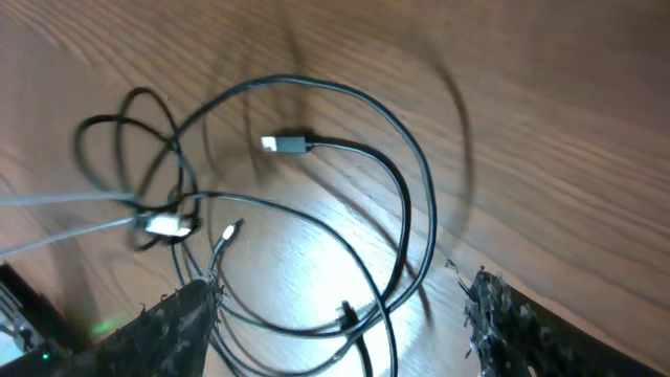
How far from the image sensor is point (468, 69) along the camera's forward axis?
0.209 metres

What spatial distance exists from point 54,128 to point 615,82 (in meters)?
0.558

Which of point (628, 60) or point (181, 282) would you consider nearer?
point (628, 60)

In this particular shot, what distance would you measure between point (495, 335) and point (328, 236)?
203 millimetres

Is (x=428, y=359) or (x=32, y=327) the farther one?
(x=32, y=327)

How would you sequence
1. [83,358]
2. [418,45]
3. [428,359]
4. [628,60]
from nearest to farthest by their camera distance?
[83,358] < [628,60] < [418,45] < [428,359]

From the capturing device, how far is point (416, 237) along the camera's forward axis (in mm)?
241

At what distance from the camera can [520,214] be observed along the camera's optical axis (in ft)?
0.686

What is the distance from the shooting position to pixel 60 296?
19.38 inches

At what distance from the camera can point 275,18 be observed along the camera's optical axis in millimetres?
262

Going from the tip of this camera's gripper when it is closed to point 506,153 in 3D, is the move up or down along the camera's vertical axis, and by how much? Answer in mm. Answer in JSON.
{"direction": "up", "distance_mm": 55}

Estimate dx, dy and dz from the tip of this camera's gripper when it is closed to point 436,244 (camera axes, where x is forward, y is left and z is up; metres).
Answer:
(0.141, -0.072, -0.005)

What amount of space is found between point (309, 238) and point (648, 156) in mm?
220

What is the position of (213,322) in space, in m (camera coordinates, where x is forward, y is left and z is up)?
(0.102, 0.036, -0.041)

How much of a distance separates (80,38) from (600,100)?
1.575 feet

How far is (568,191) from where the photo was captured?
0.643 ft

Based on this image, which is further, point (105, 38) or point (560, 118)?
point (105, 38)

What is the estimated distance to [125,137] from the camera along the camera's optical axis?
366 millimetres

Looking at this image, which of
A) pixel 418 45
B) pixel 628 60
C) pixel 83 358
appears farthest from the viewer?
pixel 418 45

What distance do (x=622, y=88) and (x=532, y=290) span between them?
126 millimetres

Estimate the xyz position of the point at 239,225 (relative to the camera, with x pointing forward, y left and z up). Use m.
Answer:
(0.313, 0.085, -0.036)

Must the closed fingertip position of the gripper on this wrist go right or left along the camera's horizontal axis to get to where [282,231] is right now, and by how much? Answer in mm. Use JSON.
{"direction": "left", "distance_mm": 42}

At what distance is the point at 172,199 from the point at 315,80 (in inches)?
7.89

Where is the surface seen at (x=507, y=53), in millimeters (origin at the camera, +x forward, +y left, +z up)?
(199, -103, 78)

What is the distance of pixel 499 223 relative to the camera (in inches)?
8.48

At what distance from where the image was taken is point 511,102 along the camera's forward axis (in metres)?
0.202

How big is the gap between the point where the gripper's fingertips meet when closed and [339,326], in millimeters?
204
